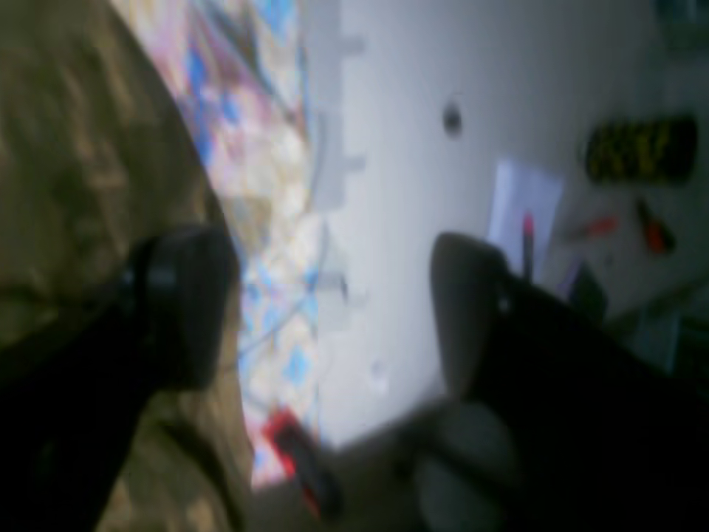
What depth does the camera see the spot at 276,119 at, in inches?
Roughly 11.2 inches.
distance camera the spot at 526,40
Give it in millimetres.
Roughly 440 millimetres.
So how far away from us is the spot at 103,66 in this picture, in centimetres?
Roughly 21.4 centimetres.
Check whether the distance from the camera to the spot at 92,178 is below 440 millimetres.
Yes.
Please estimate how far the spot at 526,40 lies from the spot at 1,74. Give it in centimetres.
Roughly 45.9 centimetres.
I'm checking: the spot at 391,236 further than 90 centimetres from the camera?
No.
